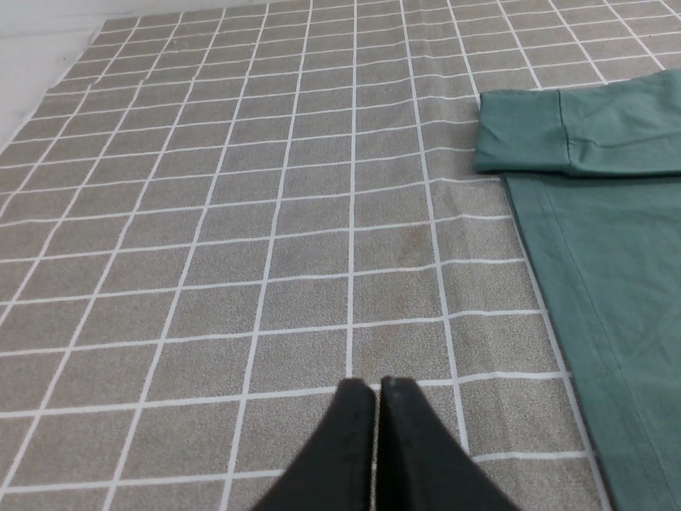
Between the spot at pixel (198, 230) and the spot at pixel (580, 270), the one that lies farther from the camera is the spot at pixel (198, 230).
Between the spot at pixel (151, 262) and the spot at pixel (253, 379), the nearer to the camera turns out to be the spot at pixel (253, 379).
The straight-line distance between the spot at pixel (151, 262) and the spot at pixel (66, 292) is 4.8 centimeters.
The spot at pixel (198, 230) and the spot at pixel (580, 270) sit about 22.5 centimeters from each other.
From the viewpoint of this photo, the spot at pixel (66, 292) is 36.9 centimeters away.
